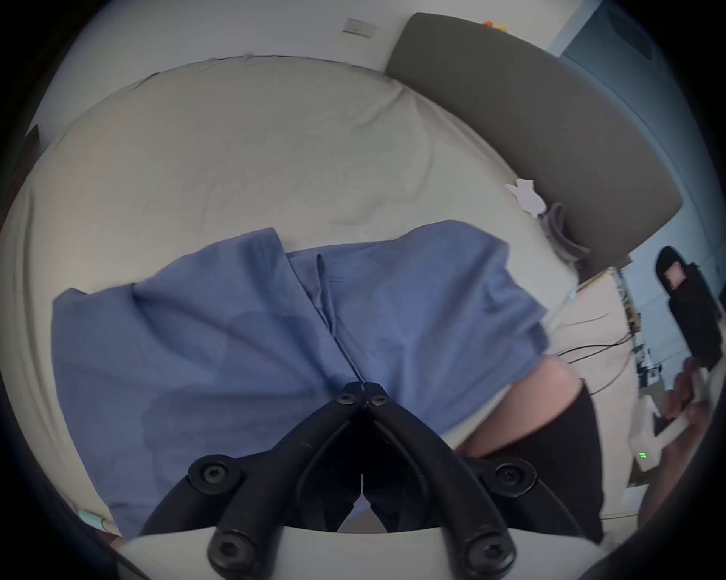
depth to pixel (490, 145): 56.6 cm
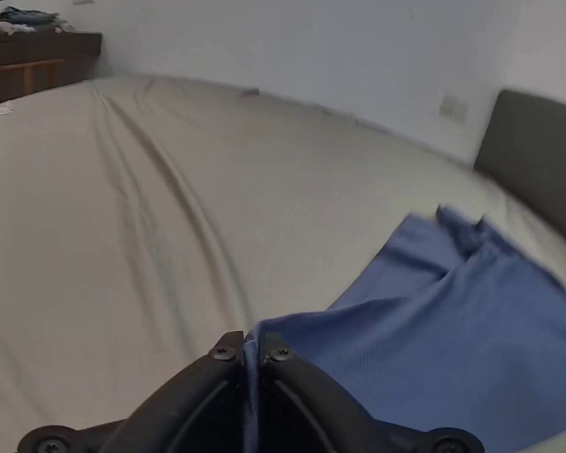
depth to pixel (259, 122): 75.3 cm
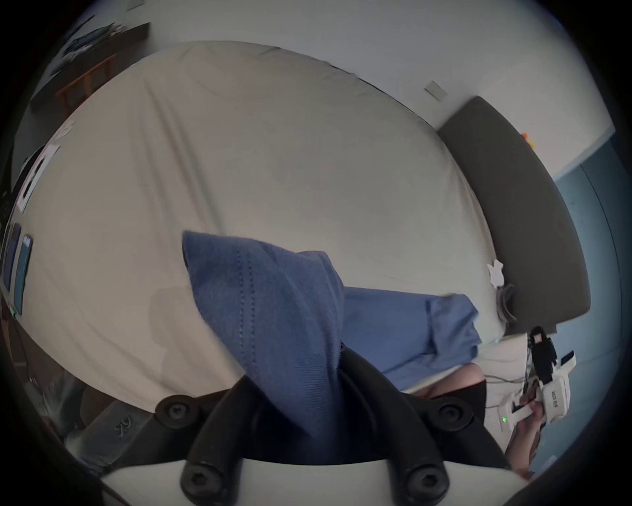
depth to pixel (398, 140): 55.8 cm
